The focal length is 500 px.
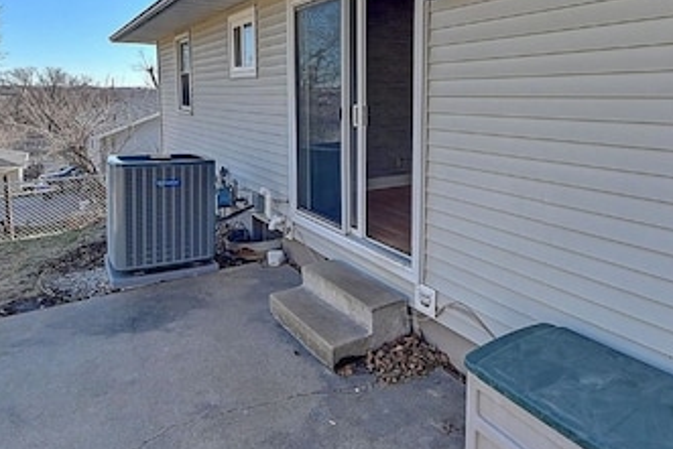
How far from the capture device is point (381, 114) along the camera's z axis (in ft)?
18.0

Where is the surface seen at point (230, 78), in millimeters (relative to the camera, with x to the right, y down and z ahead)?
(-1285, -1814, 5986)

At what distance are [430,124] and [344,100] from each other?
1071 millimetres

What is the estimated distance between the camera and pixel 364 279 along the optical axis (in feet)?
12.1

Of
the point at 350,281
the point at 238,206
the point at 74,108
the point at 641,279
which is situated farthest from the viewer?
the point at 74,108

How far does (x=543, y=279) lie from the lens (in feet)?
8.06

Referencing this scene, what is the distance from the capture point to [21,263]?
5.65 metres

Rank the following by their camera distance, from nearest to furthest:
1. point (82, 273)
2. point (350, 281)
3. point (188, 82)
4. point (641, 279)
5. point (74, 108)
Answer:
point (641, 279)
point (350, 281)
point (82, 273)
point (188, 82)
point (74, 108)

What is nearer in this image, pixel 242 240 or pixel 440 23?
pixel 440 23

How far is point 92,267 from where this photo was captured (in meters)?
5.31

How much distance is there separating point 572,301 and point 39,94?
22.4m

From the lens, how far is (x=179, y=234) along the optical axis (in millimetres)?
4728

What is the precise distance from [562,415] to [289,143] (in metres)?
3.63

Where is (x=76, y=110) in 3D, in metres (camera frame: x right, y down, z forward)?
(-8.80, -3.97, 17.12)

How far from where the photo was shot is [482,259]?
279 cm

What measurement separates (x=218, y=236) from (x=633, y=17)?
189 inches

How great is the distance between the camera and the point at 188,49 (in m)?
7.48

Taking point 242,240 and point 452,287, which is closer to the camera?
point 452,287

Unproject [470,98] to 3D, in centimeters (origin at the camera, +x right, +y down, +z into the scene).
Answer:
(76, -72, 269)

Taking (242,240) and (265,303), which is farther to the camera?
(242,240)

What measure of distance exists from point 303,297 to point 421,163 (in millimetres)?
1379

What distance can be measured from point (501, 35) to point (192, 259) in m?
3.51

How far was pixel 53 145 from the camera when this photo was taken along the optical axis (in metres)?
16.5
